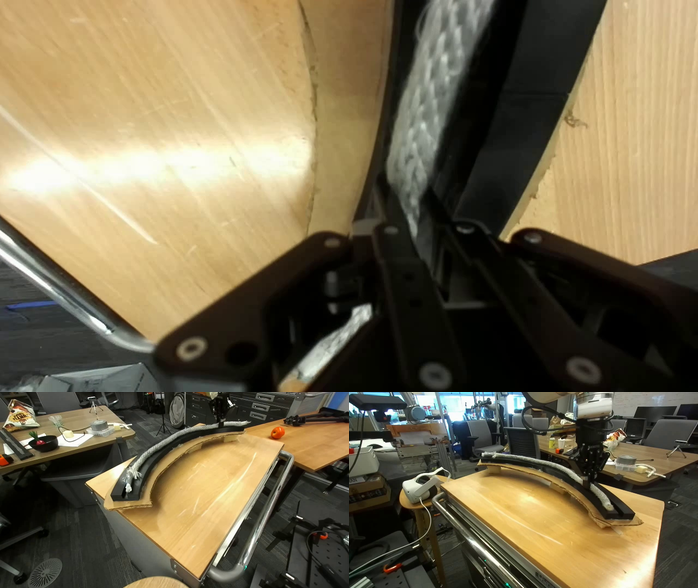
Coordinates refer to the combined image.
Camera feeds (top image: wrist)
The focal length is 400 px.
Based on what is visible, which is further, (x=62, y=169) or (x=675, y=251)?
(x=675, y=251)

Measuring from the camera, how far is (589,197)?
263 mm

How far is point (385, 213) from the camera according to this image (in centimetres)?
14.4

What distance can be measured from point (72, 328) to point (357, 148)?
6.839 ft

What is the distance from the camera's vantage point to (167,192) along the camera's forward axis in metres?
0.246

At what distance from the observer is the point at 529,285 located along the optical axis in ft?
0.309

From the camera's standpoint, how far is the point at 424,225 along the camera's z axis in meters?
0.160

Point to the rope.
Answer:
(431, 98)

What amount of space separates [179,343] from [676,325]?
0.107m

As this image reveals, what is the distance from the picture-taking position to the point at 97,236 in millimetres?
264

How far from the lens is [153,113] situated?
8.48 inches

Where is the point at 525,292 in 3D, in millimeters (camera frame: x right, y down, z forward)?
(40, 21, 92)

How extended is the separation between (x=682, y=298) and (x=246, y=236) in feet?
0.752

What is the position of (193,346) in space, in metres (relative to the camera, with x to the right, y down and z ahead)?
(-0.032, 0.030, 0.080)

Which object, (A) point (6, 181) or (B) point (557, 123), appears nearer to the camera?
(B) point (557, 123)

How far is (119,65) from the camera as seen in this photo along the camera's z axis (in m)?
0.200

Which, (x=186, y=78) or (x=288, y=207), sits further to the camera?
(x=288, y=207)

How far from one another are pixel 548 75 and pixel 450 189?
5.6cm
